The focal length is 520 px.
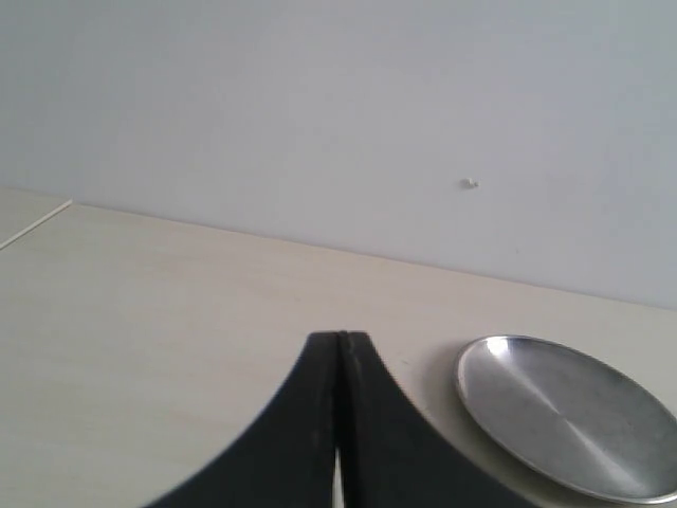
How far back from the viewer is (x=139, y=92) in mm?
660

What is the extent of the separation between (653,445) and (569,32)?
441mm

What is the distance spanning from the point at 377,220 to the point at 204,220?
0.241 meters

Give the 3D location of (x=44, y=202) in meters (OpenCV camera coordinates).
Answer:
(-0.392, -0.037, 0.707)

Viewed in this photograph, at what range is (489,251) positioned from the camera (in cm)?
73.0

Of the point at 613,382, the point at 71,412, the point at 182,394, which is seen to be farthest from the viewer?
the point at 613,382

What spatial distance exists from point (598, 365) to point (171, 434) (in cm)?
41.9

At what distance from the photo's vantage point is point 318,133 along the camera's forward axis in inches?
26.41

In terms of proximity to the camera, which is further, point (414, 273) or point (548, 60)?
point (414, 273)

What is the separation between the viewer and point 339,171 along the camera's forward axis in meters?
0.692

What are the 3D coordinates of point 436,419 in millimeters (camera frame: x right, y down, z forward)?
(84, 160, 442)

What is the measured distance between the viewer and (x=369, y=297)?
0.621m

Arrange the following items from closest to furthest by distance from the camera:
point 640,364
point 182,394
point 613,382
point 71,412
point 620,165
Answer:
1. point 71,412
2. point 182,394
3. point 613,382
4. point 640,364
5. point 620,165

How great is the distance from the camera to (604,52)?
614 mm

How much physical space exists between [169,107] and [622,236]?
623mm

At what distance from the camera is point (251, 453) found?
6.7cm

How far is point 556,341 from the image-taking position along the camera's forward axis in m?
0.604

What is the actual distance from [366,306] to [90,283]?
0.977 ft

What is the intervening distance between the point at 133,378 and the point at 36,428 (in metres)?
0.077

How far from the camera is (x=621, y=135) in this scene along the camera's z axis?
655mm

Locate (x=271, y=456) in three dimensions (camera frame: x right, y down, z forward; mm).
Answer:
(-8, 29, 67)

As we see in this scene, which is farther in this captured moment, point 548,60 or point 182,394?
point 548,60
